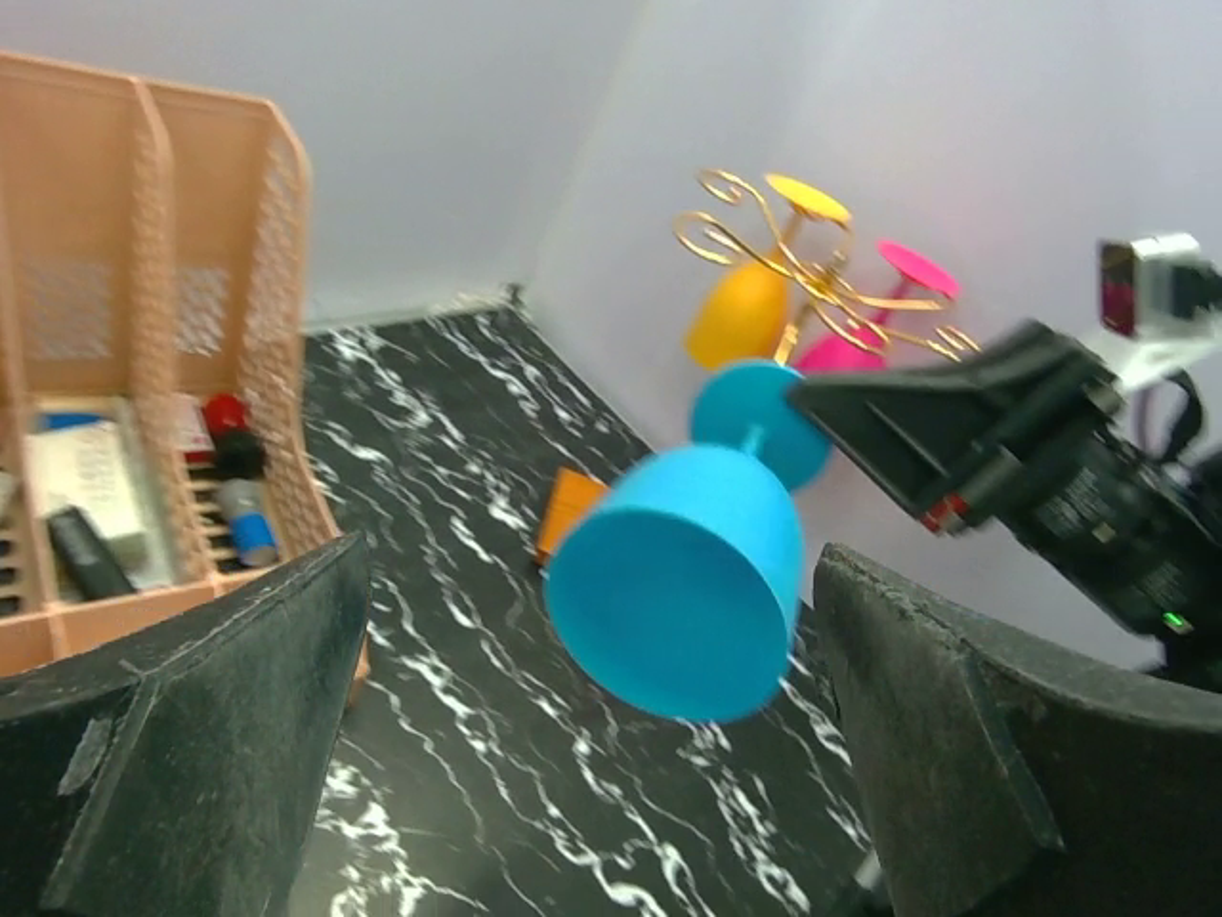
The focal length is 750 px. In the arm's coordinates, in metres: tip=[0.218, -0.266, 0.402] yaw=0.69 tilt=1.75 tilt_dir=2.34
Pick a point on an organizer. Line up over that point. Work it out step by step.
Organizer: pixel (155, 199)
Where the gripper would land: below the picture
Offset right in the picture ≈ -0.225 m
Offset up in the picture ≈ 0.343 m
Picture right, in the arm's axes = (cos(yaw), sin(yaw)) = (cos(0.69), sin(0.69)) = (0.771, 0.637)
Picture up, in the arm's axes = (-sin(yaw), cos(yaw)) = (-0.637, 0.771)
Move = offset right · picture right + offset up · picture up = -0.225 · (0.771, 0.637) + 0.343 · (-0.637, 0.771) = (-0.392, 0.121) m
New position = tip + move = (0.218, -0.266) + (-0.392, 0.121) = (-0.174, -0.145) m
Length of the move = √((-0.392)² + 0.121²) = 0.410 m
Already lined up (within 0.02 m)? 0.410 ≥ 0.02, so no
